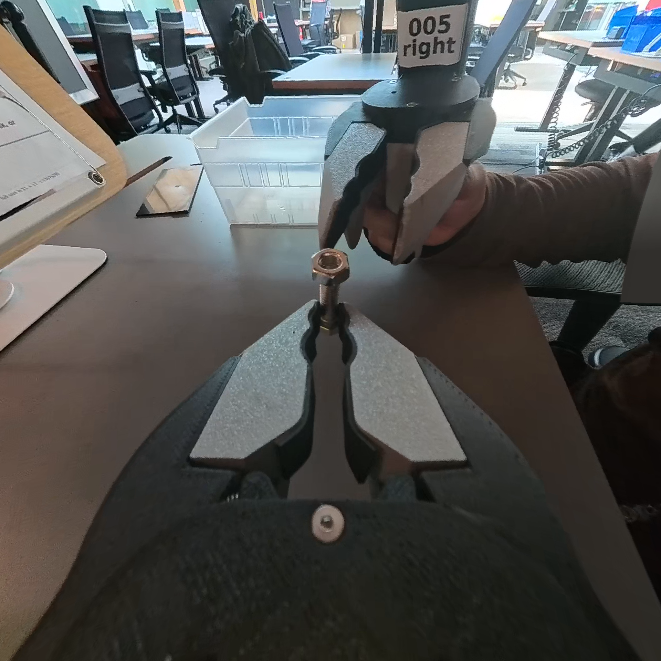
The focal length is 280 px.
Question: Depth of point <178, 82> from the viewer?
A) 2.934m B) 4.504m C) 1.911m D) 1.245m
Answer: A

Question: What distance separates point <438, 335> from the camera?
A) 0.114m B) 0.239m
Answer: B

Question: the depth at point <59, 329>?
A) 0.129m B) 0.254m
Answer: B

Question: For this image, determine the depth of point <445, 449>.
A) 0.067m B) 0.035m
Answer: A

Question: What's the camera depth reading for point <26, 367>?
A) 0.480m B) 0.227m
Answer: B

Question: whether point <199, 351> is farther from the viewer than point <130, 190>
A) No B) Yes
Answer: A

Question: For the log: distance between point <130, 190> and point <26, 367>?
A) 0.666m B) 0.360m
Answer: B

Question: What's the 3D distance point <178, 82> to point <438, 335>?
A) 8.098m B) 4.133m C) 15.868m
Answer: B

